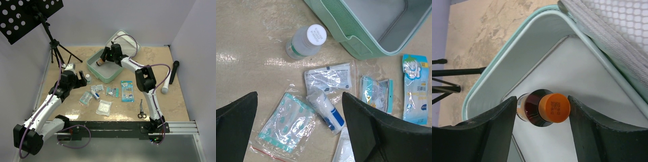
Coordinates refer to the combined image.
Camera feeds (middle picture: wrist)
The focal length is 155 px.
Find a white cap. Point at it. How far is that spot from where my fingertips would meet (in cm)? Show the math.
Where the fingertips would meet: at (299, 94), depth: about 14.8 cm
White cap: at (317, 35), depth: about 20.3 cm
Ahead = object depth - fingertip depth = 20.3 - 14.8 = 5.5 cm
Right of the fingertips: about 2.0 cm
Down from the fingertips: about -6.9 cm
Straight-line distance = sqrt(ahead^2 + right^2 + down^2) = sqrt(5.5^2 + 2.0^2 + (-6.9)^2) = 9.0 cm
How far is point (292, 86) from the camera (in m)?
0.288
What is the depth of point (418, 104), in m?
0.375
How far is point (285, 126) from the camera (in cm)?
27.5
